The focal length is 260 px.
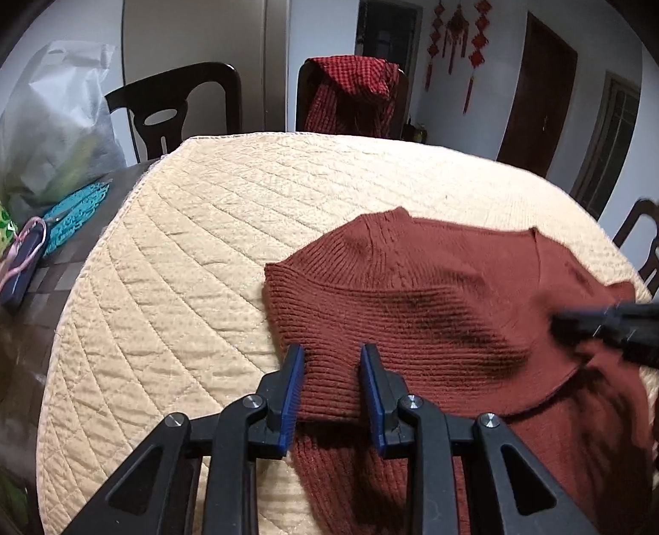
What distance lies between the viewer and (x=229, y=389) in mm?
120

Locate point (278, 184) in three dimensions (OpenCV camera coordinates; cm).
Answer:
(-5.7, -9.4, 28.2)

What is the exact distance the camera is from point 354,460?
95 millimetres

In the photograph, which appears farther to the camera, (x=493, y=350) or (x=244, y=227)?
(x=244, y=227)

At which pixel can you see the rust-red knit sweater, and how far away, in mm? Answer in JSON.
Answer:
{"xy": [441, 296], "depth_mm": 143}

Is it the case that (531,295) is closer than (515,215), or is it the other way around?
(531,295)

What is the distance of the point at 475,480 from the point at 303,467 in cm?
7.6

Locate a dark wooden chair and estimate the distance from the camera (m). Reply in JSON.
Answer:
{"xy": [172, 109], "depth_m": 0.446}

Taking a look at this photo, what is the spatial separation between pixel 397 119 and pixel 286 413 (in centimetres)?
98.0

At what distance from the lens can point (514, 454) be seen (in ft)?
0.151

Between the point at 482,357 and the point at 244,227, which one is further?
the point at 244,227

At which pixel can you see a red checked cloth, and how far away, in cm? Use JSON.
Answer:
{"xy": [355, 92], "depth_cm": 71.0}

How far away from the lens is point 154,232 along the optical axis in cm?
21.1

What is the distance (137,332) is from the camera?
0.136 meters

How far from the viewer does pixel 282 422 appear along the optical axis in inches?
2.73

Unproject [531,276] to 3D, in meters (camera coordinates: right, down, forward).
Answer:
(0.189, 0.005, 0.193)

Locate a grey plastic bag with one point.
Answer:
[48, 130]

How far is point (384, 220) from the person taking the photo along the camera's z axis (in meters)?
0.217

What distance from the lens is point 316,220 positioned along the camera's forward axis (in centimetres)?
23.3

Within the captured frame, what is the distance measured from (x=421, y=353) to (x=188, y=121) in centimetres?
65.1

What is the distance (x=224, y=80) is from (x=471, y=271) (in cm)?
60.5

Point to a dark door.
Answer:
(535,113)
